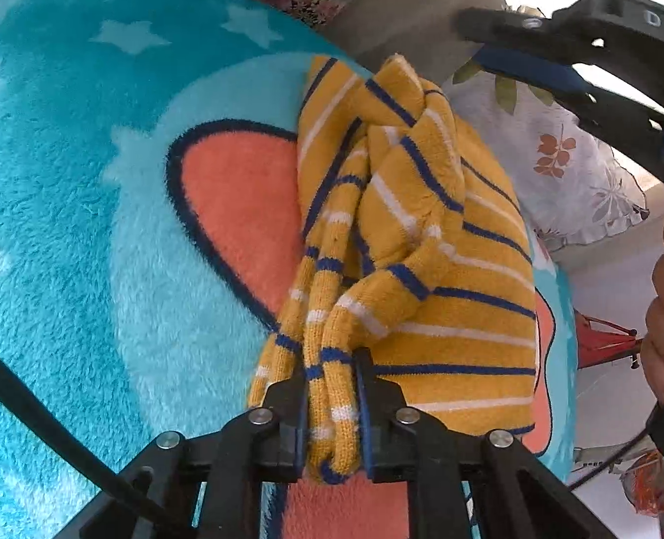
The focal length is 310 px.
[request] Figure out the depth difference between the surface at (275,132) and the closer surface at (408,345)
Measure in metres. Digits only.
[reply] 0.041
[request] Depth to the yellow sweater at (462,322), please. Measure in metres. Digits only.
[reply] 0.138
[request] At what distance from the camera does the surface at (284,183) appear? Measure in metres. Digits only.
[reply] 0.157
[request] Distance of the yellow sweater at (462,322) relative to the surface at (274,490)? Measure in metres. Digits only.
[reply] 0.117
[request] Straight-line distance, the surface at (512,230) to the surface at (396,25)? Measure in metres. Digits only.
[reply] 0.255
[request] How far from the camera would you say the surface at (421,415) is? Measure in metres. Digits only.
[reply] 0.074
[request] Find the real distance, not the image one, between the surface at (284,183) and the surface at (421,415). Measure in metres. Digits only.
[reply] 0.129
